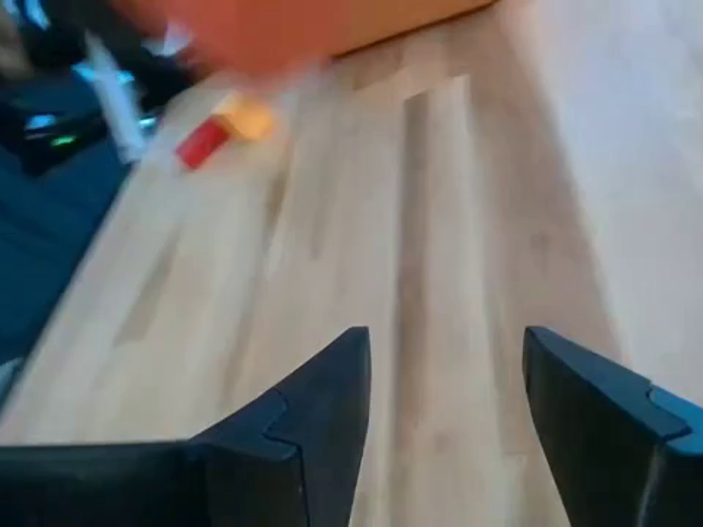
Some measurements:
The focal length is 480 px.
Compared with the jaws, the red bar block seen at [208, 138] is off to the left.
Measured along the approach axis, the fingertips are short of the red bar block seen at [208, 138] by 12.7 inches.
